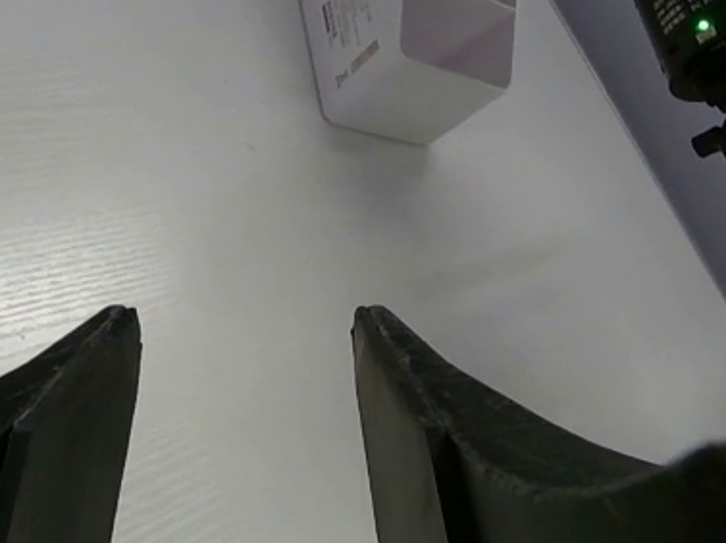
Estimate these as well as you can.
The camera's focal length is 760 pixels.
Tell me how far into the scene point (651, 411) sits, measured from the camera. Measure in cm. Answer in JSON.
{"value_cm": 55.1}
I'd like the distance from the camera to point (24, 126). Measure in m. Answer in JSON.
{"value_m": 0.327}
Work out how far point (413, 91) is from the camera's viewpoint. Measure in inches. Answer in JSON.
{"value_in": 17.4}
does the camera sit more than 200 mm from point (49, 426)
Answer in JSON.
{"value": false}
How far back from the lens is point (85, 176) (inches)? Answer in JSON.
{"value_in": 13.3}
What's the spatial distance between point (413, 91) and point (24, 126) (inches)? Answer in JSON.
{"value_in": 8.6}
